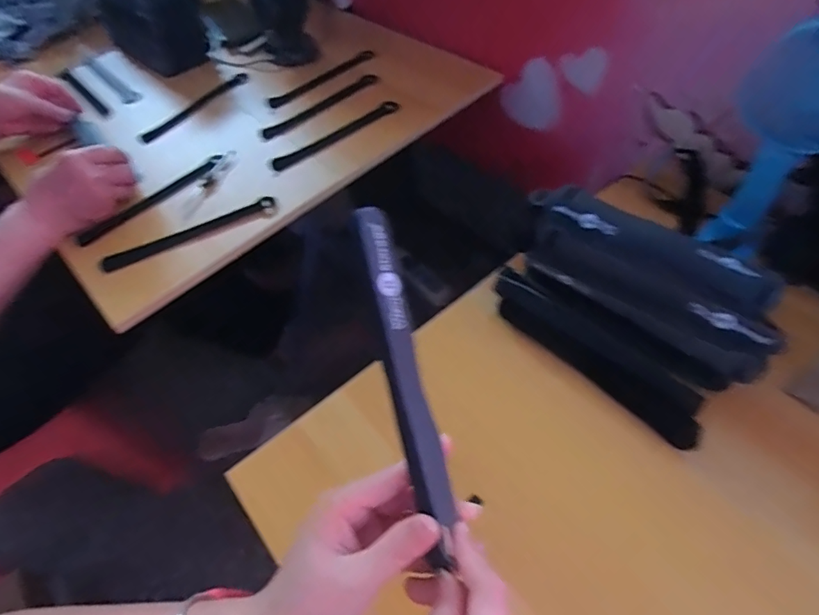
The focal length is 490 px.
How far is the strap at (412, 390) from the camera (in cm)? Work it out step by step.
Edges: (368, 205), (448, 572)
Actual size ≈ 20.5 cm
Size in the image = sqrt((448 - 368)^2 + (572 - 205)^2) = 376 px
Distance = focal length * actual size / size in the image = 490 * 20.5 / 376 = 26.7 cm
